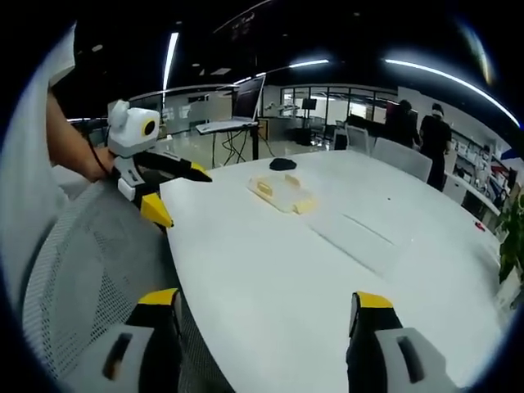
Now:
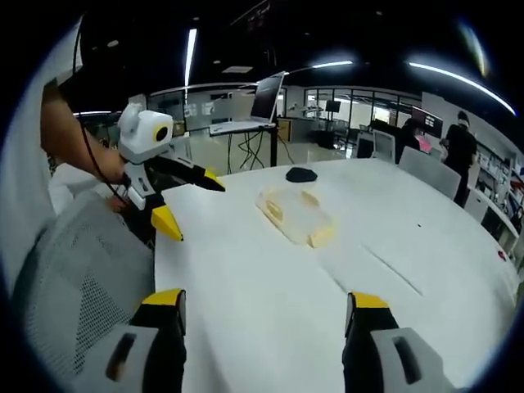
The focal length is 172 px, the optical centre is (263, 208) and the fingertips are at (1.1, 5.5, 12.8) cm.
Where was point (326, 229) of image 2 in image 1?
[307, 201]
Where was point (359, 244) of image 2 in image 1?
[337, 211]
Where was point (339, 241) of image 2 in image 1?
[320, 210]
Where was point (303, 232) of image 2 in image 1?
[289, 204]
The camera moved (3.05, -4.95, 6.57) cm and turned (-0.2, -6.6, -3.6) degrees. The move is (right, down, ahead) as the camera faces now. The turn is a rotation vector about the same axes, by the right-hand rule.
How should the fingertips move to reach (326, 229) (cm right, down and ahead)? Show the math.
In image 1: (307, 201)
Lens distortion: small
With the camera's turn undone = (307, 201) rotated by (0.2, 6.6, 3.6) degrees = (329, 204)
Parallax in y = 204 - 229 = -25 px
Pixels from centre = 204 - 208 = -4 px
Depth = (focal length · move down - pixels from centre · move ahead) / parallax = (172 · (-4.95) - (-4) · 6.57) / (-25) = (-851.4 - (-26.28)) / (-25) = -825.12 / (-25) = 33.0 cm
Right of the camera ≈ 12.7 cm
Down from the camera ≈ 4.3 cm
From the fingertips = (right, down, depth) - fingertips = (12.7, 4.3, 33.0) - (1.1, 5.5, 12.8) = (11.6, -1.2, 20.2) cm
If I closed now, would that point be between the fingertips? no
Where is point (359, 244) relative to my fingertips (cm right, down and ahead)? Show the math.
In image 1: (337, 211)
Lens distortion: too large to triangulate
Depth ≈ 28.7 cm
Right of the camera ≈ 18.2 cm
Down from the camera ≈ 6.9 cm
From the fingertips = (right, down, depth) - fingertips = (18.2, 6.9, 28.7) - (1.1, 5.5, 12.8) = (17.1, 1.4, 15.9) cm
If I closed now, would that point be between the fingertips? no
